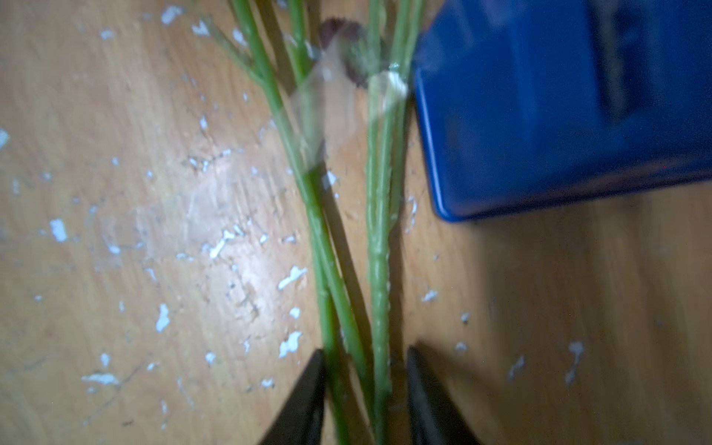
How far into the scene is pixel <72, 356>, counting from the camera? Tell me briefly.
Close to 9.7 centimetres.
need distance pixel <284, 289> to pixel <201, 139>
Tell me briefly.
Estimated: 6.2 centimetres.
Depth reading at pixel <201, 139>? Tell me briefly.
Somewhere near 9.5 centimetres.
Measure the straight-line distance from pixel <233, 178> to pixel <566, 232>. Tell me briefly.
approx 13.0 centimetres
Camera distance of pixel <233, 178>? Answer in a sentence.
It's 9.5 centimetres away.
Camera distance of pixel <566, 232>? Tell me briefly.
Looks like 9.7 centimetres.
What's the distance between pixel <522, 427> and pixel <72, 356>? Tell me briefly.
Close to 17.9 centimetres.
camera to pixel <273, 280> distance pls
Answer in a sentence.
It's 9.6 centimetres away.
